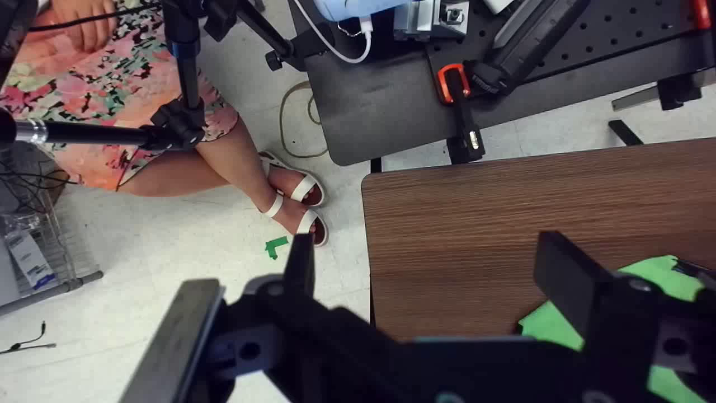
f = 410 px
What's the depth to point column 602, row 285 (centimetres)?
=> 12
What's the depth to point column 59, row 360 (centimetres)?
=> 145
What's the depth to point column 405, row 40 (centimetres)?
=> 49
What's the depth to point column 283, row 169 (centimetres)?
=> 125
What's the depth to point column 229, row 198 (centimetres)?
=> 132
What's the depth to point column 24, row 363 (centimetres)?
=> 147
